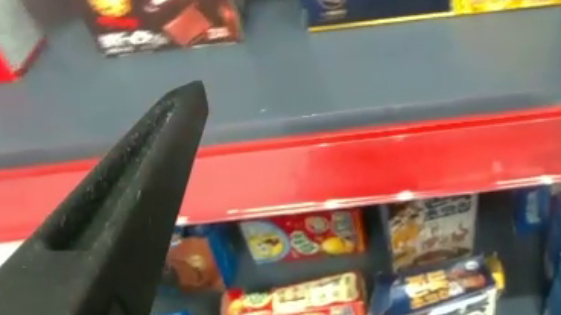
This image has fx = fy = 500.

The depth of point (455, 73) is 24.5 cm.
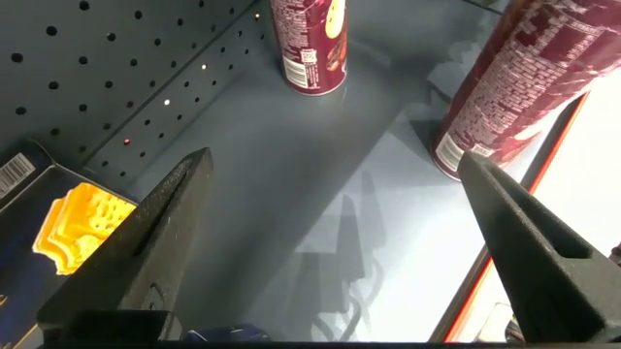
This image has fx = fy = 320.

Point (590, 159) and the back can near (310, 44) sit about 27.1 cm from each other.
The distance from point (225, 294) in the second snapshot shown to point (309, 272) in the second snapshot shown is 6.8 cm.
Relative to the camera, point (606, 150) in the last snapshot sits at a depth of 28.6 cm.
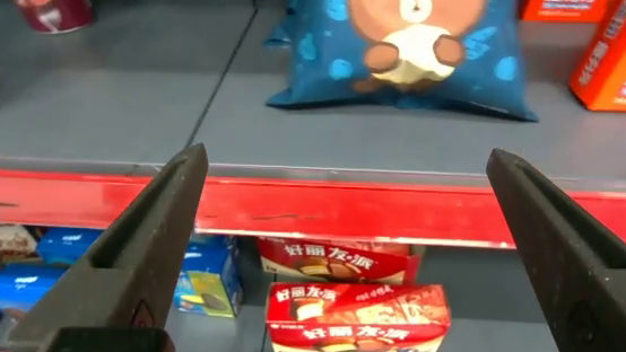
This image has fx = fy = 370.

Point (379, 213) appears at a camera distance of 24.0 cm.
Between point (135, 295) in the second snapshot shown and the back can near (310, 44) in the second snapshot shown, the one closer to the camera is point (135, 295) in the second snapshot shown.
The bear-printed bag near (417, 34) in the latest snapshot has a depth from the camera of 22.8 cm.
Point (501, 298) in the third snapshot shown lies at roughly 60.7 cm from the camera.
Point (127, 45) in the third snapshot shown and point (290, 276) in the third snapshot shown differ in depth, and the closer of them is point (127, 45) in the third snapshot shown.
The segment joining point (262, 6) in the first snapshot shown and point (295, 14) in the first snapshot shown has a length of 2.4 cm.
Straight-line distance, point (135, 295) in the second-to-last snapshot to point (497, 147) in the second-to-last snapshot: 22.8 cm.
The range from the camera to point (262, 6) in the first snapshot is 31.1 cm.
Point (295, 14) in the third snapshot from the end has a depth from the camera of 30.0 cm.
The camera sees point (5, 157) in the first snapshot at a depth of 26.5 cm.
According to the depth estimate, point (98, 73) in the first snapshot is 29.4 cm from the camera.
